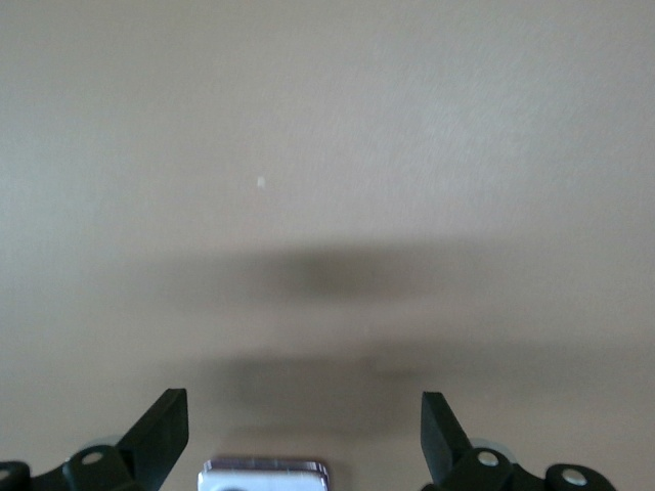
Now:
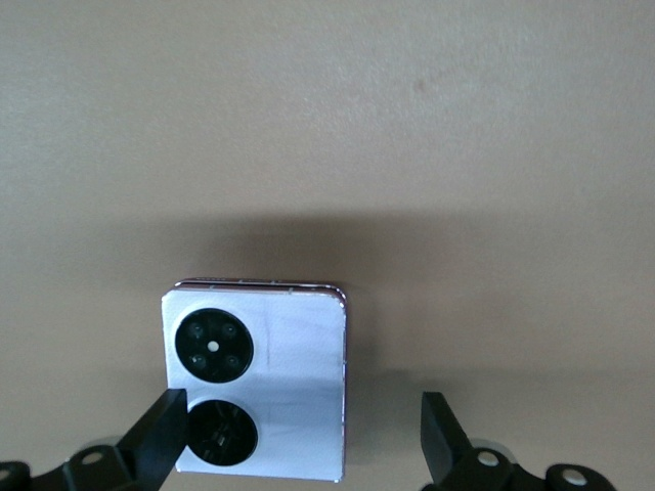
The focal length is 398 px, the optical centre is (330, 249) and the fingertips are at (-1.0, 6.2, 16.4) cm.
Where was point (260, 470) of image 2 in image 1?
out of view
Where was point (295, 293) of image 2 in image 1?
[291, 474]
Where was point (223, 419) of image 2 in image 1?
out of view
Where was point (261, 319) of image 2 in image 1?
out of view
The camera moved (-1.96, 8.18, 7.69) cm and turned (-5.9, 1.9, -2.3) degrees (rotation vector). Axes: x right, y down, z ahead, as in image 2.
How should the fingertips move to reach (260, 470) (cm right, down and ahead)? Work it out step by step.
Match in image 1: out of view, so can't triangulate
Depth by eye ≈ 15.9 cm
Right of the camera = (x − centre x) × depth / focal length = (260 − 330) × 15.9 / 398 = -2.8 cm
Down from the camera = (y − centre y) × depth / focal length = (470 − 249) × 15.9 / 398 = 8.8 cm
From the fingertips = (right, down, depth) − fingertips = (-2.8, 8.8, 15.9) − (-1.0, 6.2, 16.4) = (-1.8, 2.6, -0.5) cm
Between the fingers? no
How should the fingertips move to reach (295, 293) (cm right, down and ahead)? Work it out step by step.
Match in image 1: (291, 474)
Lens distortion: small
Without the rotation = (291, 474) rotated by (5.9, -1.9, 2.3) degrees = (272, 422)
Shift in y = 422 − 293 = 129 px
Pixels from centre = 422 − 249 = 173 px
Depth = (focal length × move down − pixels from centre × move ahead) / shift = (398 × 8.18 − 173 × 7.69) / 129 = (3255.64 − 1330.37) / 129 = 1925.27 / 129 = 14.9 cm
Right of the camera = (x − centre x) × depth / focal length = (295 − 330) × 14.9 / 398 = -1.3 cm
Down from the camera = (y − centre y) × depth / focal length = (293 − 249) × 14.9 / 398 = 1.6 cm
From the fingertips = (right, down, depth) − fingertips = (-1.3, 1.6, 14.9) − (-1.0, 6.2, 16.4) = (-0.3, -4.6, -1.5) cm
Between the fingers? no
